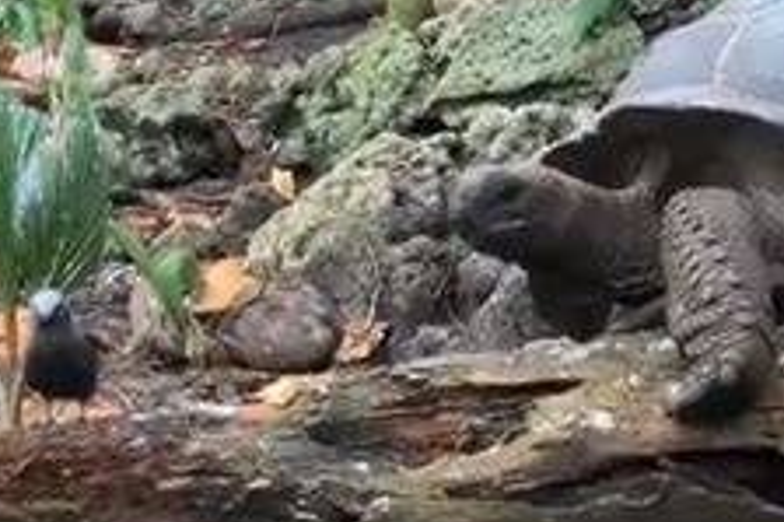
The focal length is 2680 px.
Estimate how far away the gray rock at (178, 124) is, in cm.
512.1
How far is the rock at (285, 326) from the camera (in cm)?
388.3
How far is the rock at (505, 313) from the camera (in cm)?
350.6
